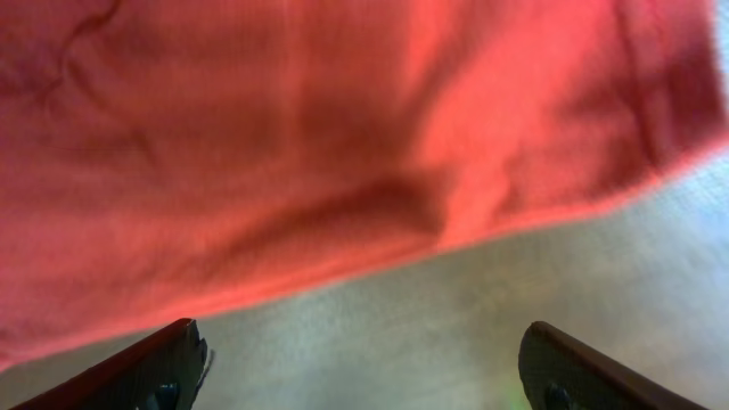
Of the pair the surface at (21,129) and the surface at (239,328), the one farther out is the surface at (239,328).
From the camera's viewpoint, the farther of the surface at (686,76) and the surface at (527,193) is the surface at (527,193).
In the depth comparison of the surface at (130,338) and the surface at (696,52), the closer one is the surface at (696,52).
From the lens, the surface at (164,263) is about 17.3cm away.
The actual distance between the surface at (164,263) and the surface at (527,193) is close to 16.0cm.
